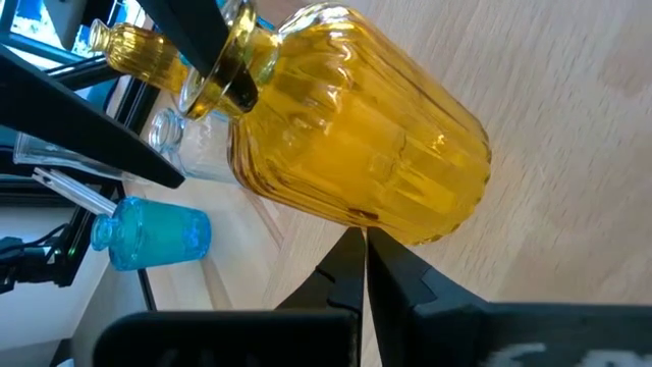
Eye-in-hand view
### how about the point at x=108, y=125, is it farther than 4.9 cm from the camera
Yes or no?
Yes

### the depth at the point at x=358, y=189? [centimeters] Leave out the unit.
9.8

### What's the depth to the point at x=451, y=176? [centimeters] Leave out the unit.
11.8

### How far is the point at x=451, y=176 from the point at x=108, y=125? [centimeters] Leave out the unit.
10.3

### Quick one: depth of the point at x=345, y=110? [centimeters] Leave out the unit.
8.7

